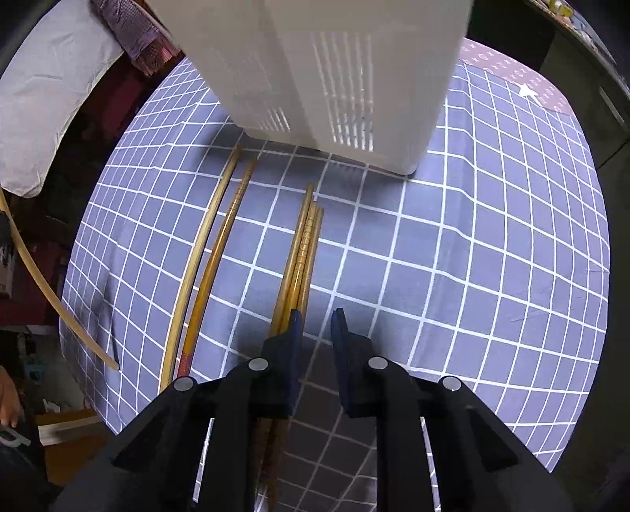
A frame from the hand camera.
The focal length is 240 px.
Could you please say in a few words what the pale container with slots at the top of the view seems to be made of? It seems to be plastic.
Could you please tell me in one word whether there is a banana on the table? No
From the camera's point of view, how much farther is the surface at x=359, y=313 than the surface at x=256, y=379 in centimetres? 5.9
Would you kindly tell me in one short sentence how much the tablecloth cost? I'm afraid the photo can't tell me what the tablecloth cost.
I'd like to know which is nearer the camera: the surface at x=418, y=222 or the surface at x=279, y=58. surface at x=279, y=58
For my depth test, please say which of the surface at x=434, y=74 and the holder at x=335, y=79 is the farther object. holder at x=335, y=79
